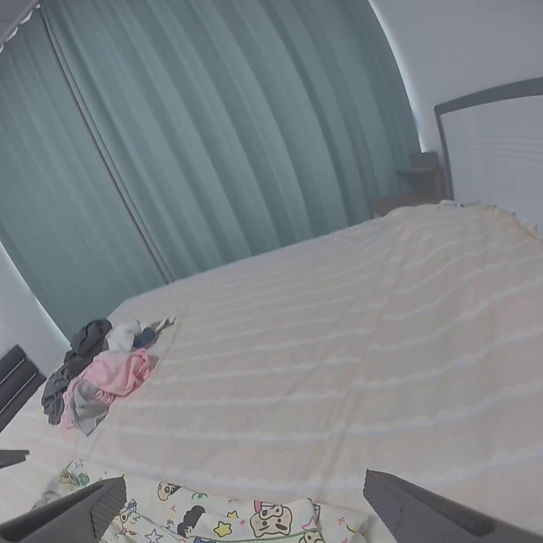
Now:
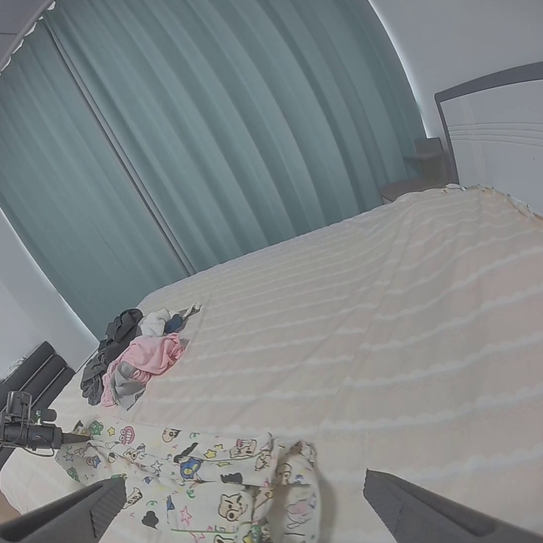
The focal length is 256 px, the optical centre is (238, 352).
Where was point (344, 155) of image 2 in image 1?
[335, 166]
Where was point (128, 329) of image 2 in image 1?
[93, 343]
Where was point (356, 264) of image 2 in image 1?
[347, 281]
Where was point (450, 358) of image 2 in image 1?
[460, 402]
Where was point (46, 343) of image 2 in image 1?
[17, 347]
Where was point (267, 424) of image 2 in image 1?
[243, 474]
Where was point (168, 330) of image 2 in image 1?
[137, 344]
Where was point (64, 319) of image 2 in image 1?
[37, 322]
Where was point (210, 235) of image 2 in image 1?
[191, 242]
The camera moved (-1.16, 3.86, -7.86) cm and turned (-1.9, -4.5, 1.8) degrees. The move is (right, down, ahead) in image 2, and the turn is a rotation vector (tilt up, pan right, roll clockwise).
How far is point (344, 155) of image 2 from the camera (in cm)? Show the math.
Match in image 1: (335, 166)
Lens distortion: too large to triangulate
Estimated depth ≈ 115.7 cm
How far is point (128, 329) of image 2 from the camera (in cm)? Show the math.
Match in image 1: (93, 343)
Lens distortion: too large to triangulate
Estimated depth ≈ 86.4 cm
